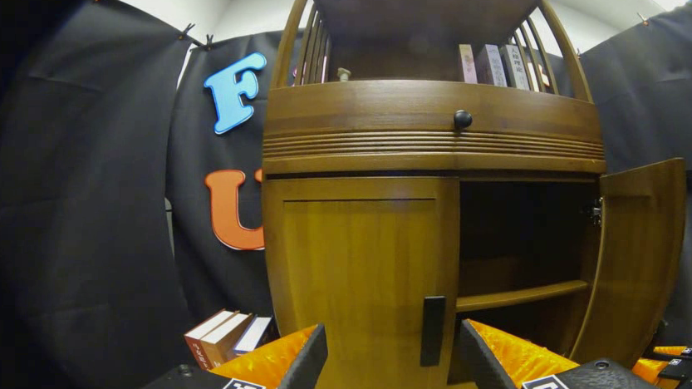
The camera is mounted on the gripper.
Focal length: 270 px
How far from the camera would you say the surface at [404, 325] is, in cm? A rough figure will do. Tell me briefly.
The camera sees the surface at [404, 325] at a depth of 34 centimetres.

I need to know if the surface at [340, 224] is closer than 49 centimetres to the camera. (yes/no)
Yes.

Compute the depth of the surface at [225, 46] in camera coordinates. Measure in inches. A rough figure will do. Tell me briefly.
From the lens, the surface at [225, 46] is about 35 inches away.

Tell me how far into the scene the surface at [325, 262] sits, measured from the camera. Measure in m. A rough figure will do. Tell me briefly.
The camera is separated from the surface at [325, 262] by 0.35 metres.

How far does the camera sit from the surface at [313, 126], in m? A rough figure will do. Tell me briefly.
Relative to the camera, the surface at [313, 126] sits at a depth of 0.36 metres.

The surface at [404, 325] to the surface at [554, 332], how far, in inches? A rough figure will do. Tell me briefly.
A string stretched from the surface at [404, 325] to the surface at [554, 332] would measure 15 inches.

